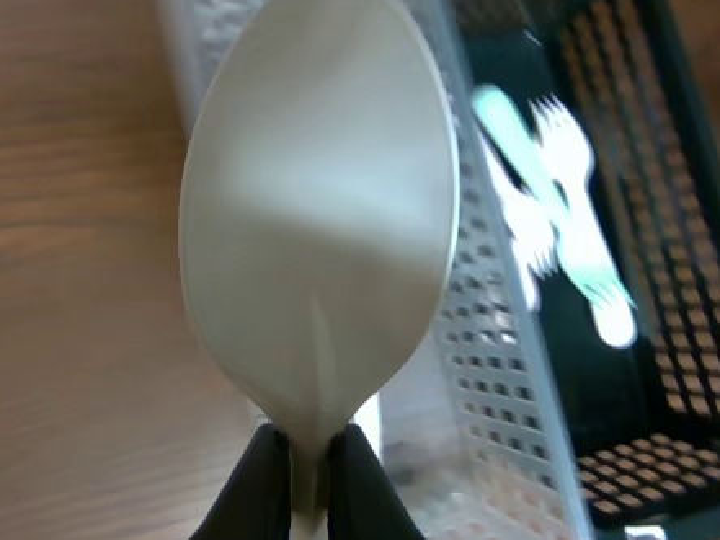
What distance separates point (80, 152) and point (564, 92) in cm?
30.1

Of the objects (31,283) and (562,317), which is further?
(562,317)

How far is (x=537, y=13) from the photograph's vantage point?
34.6 cm

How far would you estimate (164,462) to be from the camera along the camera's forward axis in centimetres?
28.1

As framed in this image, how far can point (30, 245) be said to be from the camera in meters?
0.278

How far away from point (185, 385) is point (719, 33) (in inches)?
17.06

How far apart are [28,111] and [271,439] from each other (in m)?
0.296

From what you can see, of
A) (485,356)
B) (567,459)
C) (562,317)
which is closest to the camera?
(567,459)

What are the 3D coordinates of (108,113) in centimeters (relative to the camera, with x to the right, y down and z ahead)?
(-14.8, -9.3, 29.7)

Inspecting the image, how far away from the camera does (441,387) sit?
12.65 inches

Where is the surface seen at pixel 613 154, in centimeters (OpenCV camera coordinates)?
(14.7, -6.8, 32.8)

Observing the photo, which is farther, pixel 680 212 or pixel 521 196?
pixel 521 196

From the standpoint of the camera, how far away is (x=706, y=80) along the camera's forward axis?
1.281 ft

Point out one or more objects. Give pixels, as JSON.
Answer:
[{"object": "white plastic spoon", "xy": [320, 216]}]

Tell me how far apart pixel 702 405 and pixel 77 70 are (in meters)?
0.400

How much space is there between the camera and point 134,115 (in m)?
0.300

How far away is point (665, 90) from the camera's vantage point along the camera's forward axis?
0.291m

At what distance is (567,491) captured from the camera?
9.31 inches
